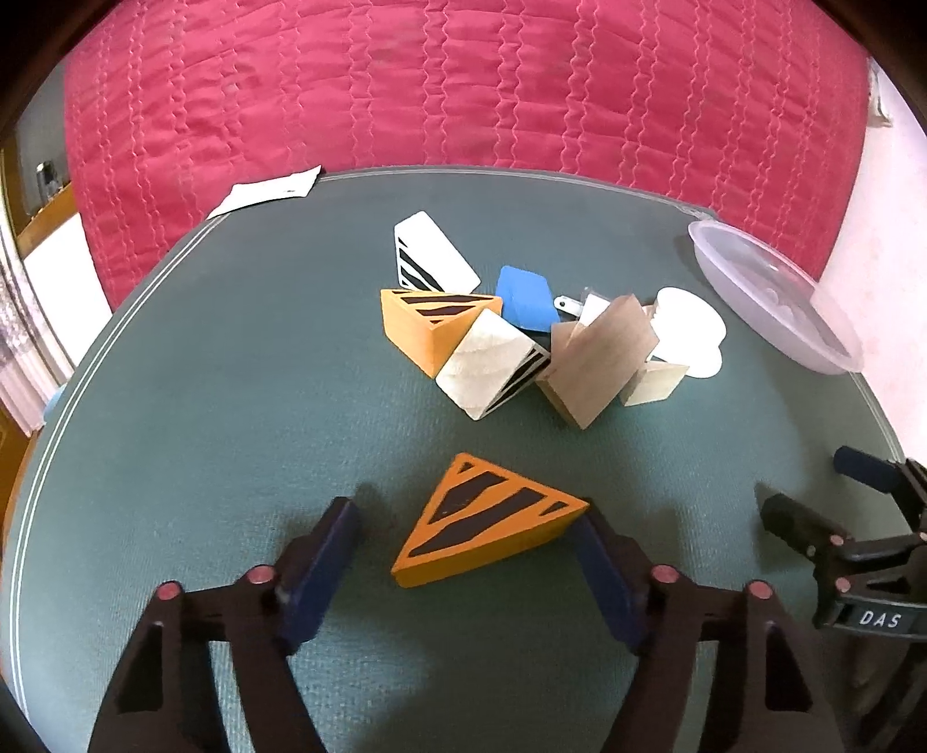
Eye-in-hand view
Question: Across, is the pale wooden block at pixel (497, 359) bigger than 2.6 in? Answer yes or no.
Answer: No.

